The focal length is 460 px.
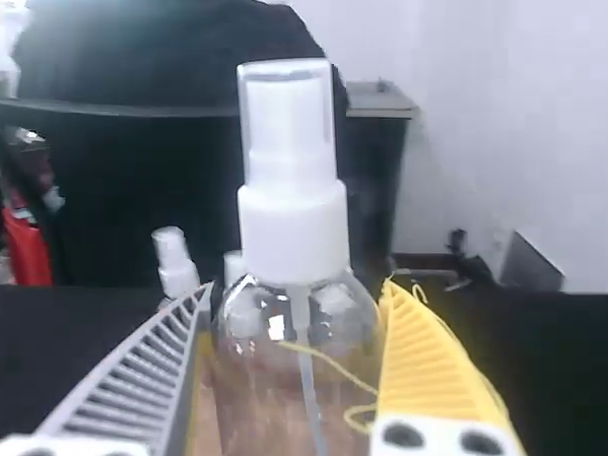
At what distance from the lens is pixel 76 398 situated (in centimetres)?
8.0

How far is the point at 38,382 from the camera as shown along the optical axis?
15.08 inches

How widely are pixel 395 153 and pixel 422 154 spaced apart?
0.100 m

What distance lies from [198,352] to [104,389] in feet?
0.073

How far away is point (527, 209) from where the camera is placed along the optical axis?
129.9 centimetres

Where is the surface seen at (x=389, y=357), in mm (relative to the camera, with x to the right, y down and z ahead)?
(18, 27, 97)

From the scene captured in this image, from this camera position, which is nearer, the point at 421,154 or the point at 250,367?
the point at 250,367

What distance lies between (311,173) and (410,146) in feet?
5.653

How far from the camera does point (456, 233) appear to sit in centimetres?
169.4

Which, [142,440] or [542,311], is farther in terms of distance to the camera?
[542,311]

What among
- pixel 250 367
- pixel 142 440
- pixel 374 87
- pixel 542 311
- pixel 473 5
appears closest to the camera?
pixel 142 440

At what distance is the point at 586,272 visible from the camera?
1.087 meters

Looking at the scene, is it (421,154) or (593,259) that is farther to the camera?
(421,154)

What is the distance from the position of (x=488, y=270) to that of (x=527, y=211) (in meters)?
0.284

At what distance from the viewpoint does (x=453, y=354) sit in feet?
0.307

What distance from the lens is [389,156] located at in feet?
5.795

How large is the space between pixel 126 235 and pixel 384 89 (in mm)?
1512

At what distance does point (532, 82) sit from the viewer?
121.4 centimetres

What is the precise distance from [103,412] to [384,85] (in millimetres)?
1952

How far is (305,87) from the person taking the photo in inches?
3.61

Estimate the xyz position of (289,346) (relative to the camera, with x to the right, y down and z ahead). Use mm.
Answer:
(-3, 26, 103)

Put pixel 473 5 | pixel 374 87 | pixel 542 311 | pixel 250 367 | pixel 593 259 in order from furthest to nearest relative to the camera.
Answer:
pixel 374 87
pixel 473 5
pixel 593 259
pixel 542 311
pixel 250 367

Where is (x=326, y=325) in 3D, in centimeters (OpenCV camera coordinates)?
(0.5, 2.2, 10.4)
